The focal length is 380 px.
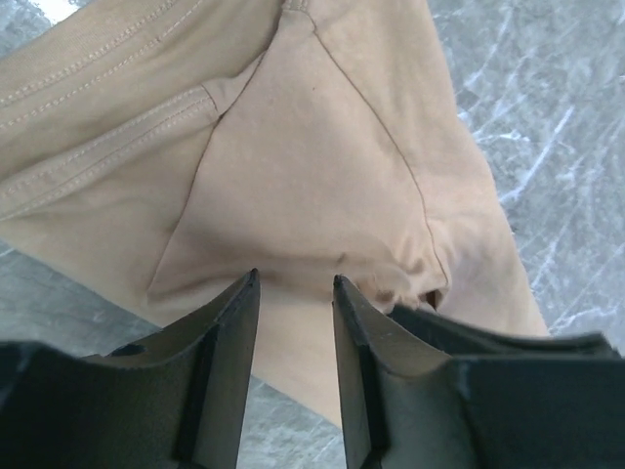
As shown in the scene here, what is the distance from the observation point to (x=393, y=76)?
0.689 ft

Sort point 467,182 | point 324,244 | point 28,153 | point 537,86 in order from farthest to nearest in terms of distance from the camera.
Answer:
point 537,86
point 467,182
point 324,244
point 28,153

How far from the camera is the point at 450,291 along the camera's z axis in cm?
33.0

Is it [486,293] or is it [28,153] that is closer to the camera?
[28,153]

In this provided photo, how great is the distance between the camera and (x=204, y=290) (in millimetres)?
207

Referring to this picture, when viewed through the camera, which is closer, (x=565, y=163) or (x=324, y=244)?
(x=324, y=244)

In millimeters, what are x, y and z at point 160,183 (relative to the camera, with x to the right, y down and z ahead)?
(-72, -26, 182)

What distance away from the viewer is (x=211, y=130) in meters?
0.19

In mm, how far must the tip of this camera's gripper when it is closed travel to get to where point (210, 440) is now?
74

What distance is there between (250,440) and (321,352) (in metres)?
0.08

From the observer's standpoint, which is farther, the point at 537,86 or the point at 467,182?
the point at 537,86

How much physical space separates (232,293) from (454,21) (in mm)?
231

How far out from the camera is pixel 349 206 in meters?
0.25

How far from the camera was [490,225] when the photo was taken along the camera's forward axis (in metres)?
0.33

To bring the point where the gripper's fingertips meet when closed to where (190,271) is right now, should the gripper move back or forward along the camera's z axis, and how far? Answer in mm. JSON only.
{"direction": "forward", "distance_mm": 53}

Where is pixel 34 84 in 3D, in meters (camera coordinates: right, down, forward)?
(-0.108, -0.059, 0.147)

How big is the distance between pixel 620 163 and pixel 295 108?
42.2 cm

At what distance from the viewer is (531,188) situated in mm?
350

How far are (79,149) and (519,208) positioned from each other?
346mm

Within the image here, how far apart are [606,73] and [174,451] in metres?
0.46

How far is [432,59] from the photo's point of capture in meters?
0.21

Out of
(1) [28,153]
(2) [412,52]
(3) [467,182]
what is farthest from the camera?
(3) [467,182]

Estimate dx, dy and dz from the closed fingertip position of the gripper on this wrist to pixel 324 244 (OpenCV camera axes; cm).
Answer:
(1.5, -1.3, 9.5)

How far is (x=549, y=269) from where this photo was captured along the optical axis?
0.42 meters

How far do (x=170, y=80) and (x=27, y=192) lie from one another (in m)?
0.07

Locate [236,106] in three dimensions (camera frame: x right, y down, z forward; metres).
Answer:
(-0.036, -0.063, 0.184)

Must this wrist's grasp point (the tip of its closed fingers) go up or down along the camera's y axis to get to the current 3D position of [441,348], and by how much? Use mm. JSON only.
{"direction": "down", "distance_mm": 47}
